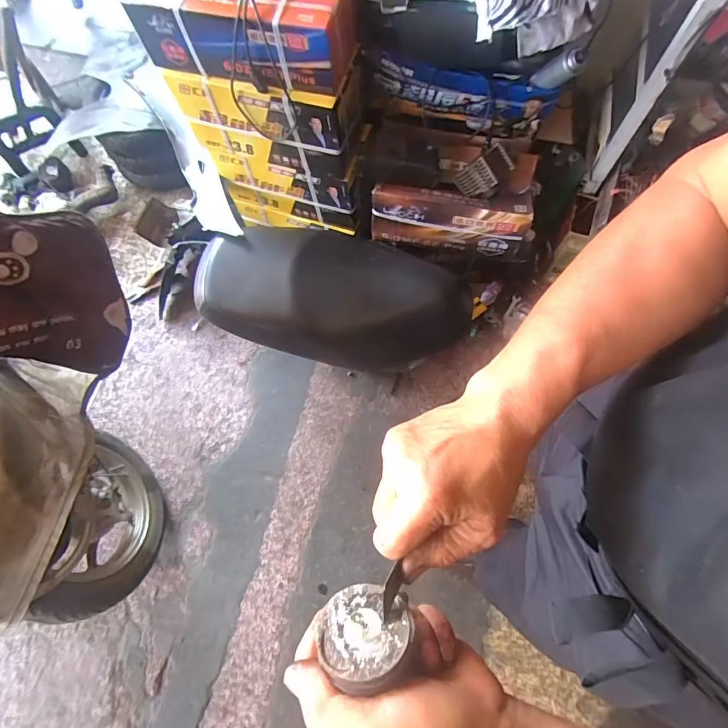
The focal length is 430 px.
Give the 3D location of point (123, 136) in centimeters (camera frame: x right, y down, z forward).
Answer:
(-74.9, -71.0, 134.9)

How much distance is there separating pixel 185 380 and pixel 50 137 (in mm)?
971

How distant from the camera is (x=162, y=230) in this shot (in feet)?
4.544

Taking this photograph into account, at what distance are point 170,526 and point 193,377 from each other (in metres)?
0.425

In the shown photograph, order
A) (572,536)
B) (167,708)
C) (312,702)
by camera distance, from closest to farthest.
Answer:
(312,702) → (572,536) → (167,708)

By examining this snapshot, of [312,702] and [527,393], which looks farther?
[527,393]

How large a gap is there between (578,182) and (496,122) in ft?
0.945

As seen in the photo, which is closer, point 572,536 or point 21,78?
point 572,536

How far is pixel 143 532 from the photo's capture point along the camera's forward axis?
3.573ft

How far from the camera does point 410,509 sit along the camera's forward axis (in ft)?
0.803

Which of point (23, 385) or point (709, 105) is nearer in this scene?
point (23, 385)

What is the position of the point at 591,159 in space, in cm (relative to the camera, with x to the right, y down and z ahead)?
(62.5, -56.1, 116.3)

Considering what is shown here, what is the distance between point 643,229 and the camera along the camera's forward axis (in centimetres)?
27.8

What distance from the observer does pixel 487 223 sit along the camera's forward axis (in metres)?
1.033

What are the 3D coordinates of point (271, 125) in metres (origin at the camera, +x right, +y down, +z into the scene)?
(-0.201, -0.524, 0.939)

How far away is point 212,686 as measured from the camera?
1081 millimetres

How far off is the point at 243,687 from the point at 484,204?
1.309 meters

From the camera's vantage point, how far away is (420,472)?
24.8 centimetres

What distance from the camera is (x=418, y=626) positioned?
267mm

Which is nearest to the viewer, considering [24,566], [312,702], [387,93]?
[312,702]

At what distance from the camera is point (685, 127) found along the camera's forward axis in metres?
1.094

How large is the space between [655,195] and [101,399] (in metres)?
1.459

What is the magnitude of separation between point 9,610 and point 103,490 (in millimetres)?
348
